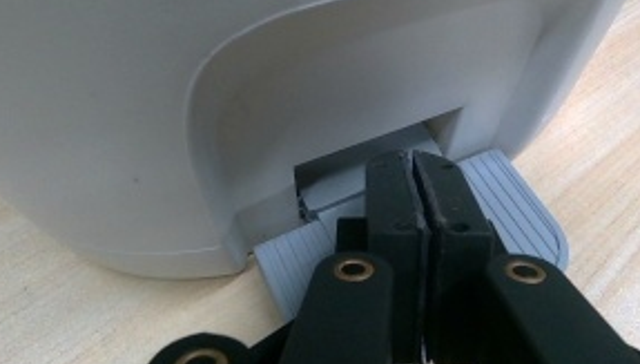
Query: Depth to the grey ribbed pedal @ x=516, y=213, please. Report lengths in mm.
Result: 98 mm
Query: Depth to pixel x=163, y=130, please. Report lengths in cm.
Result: 6.6 cm
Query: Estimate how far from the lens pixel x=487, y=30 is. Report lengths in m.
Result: 0.083 m
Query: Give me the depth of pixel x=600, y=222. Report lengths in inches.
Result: 4.9 in
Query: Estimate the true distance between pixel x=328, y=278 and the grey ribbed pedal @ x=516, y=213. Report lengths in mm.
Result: 49 mm
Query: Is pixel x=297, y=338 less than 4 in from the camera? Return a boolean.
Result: true
